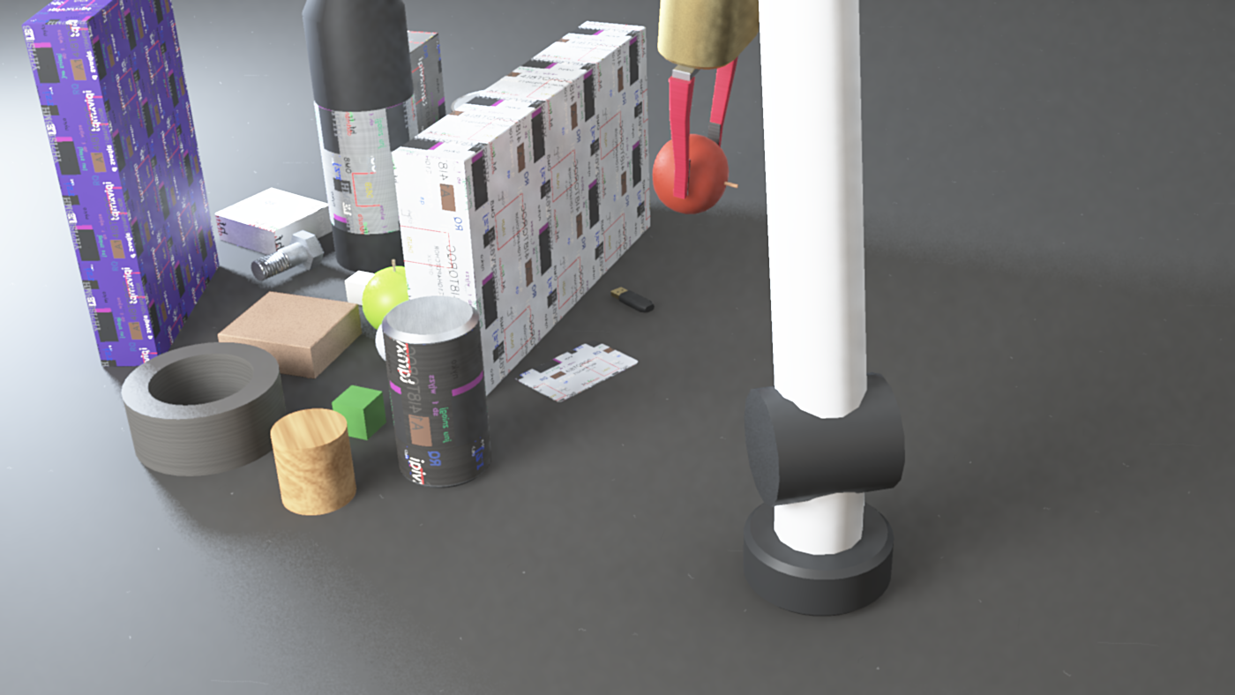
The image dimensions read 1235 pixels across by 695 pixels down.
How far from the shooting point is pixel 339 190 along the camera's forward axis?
4.224 feet

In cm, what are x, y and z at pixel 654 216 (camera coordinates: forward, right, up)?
(141.2, 3.7, 12.8)

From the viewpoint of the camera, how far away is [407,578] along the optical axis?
0.923 meters

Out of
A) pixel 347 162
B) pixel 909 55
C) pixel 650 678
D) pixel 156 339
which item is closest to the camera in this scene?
pixel 650 678

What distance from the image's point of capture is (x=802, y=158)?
788 mm

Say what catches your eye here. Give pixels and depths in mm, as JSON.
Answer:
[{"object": "can", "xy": [437, 390], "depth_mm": 968}]

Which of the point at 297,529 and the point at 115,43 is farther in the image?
the point at 115,43

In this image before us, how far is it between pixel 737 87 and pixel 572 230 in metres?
0.592

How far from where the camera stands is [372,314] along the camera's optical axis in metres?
1.186

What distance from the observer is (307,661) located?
856 millimetres

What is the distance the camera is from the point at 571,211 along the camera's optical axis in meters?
1.211

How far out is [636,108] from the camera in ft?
4.293

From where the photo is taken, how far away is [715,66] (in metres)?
0.987

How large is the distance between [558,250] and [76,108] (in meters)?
0.388

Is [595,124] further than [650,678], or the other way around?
[595,124]

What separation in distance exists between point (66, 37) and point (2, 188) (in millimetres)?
550

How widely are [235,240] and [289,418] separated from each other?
1.431 ft

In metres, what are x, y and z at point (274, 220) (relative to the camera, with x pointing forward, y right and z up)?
(1.361, -0.323, 0.119)
